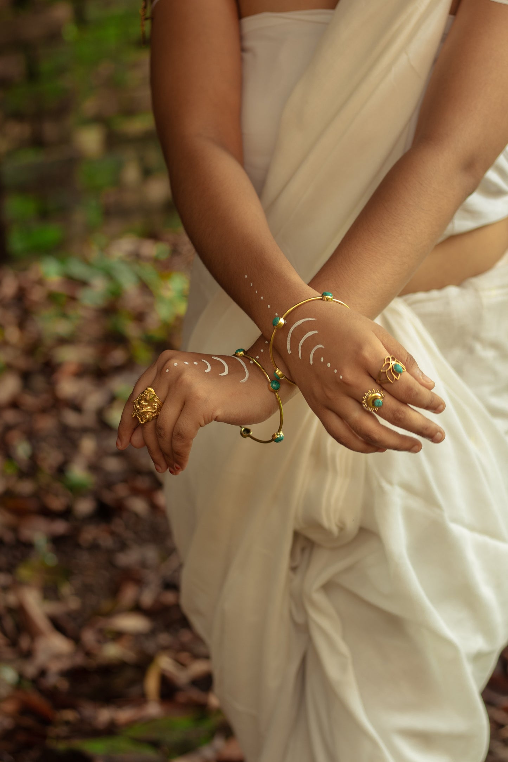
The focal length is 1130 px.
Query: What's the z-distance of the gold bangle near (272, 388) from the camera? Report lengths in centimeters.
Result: 71.1 cm
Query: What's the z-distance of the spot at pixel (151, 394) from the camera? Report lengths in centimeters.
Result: 69.1 cm
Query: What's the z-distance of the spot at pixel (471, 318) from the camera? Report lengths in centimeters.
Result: 83.4 cm
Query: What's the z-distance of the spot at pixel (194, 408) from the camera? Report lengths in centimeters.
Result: 67.9 cm
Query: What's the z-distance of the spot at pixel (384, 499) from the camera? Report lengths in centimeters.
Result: 77.7 cm
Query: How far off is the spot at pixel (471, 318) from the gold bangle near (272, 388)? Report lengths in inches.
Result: 7.9 in
